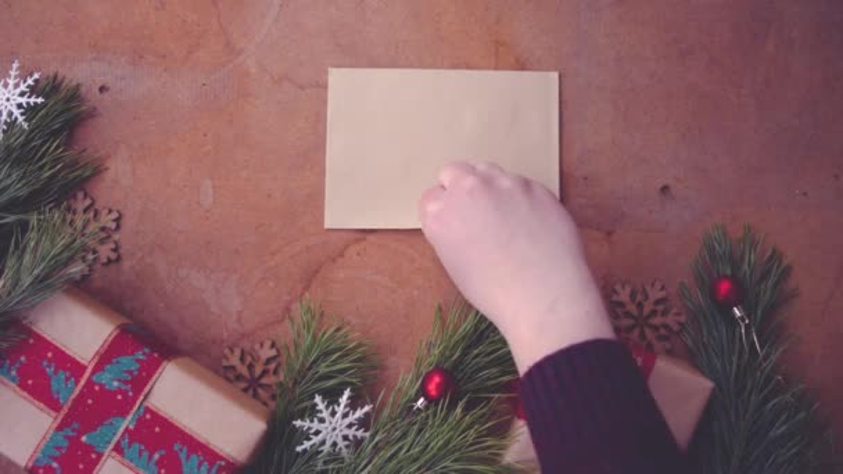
Question: What depth would a depth sensor at the camera report for the beige envelope? Round it.
Answer: 53 centimeters

Question: Find the distance between the white glitter snowflake seen at 333,426 and the camera. Round it.
Answer: 48 centimeters

Question: Say the depth of the wooden snowflake decoration seen at 97,226. Round it.
Answer: 51 centimeters

Question: So which is further, the surface at 764,103 or the surface at 702,390?
Answer: the surface at 764,103

Question: How far away does the surface at 327,99 sit from the point where this was shot? Round it.
Answer: 54 centimeters

Question: what is distance of the surface at 297,142 to the camera
Round it.
Answer: 54 centimeters

